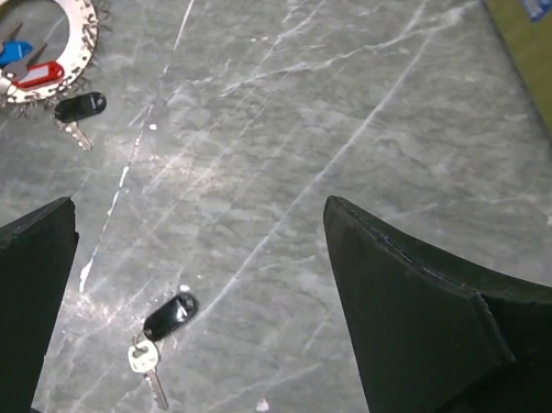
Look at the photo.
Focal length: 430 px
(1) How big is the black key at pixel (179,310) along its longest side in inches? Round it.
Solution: 2 in
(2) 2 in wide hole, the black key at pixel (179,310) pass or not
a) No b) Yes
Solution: b
